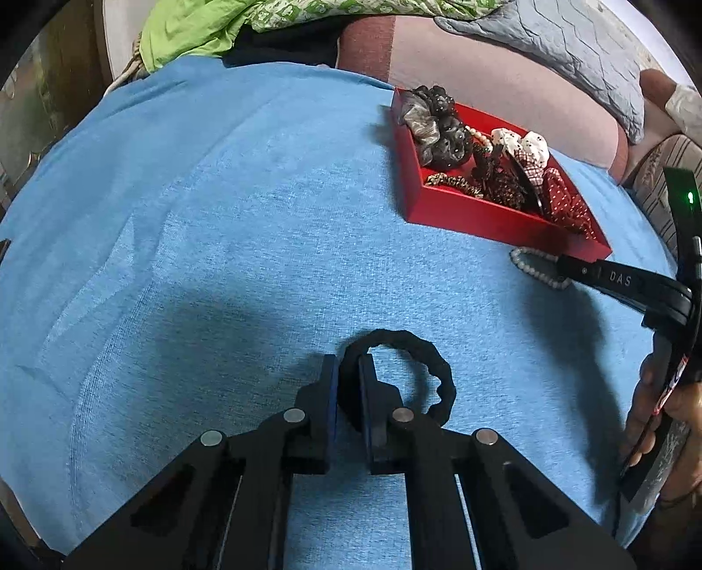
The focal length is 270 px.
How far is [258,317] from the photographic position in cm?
13.7

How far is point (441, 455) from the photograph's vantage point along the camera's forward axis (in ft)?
0.191

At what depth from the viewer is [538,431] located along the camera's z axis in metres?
0.119

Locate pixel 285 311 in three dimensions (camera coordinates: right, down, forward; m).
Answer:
(-0.034, 0.010, 0.141)

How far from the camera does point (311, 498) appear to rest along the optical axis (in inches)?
3.73

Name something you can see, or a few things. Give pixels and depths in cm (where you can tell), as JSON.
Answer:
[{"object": "blue towelling cloth", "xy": [197, 219], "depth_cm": 16.4}, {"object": "black braided fabric hair-tie ring", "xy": [397, 376]}]

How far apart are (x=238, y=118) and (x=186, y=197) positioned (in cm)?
14.7

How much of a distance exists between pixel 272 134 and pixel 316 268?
6.71 inches

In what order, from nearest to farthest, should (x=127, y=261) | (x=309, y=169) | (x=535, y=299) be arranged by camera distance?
(x=127, y=261) → (x=535, y=299) → (x=309, y=169)

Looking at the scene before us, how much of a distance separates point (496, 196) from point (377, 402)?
0.211 metres

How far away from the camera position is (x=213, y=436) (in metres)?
0.063

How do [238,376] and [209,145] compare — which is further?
[209,145]

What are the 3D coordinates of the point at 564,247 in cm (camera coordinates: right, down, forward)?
(19.9, -4.2, 18.9)

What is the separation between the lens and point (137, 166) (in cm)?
18.7

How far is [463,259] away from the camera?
0.180 metres

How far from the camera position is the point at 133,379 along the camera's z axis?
0.104 metres

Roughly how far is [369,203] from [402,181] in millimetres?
44
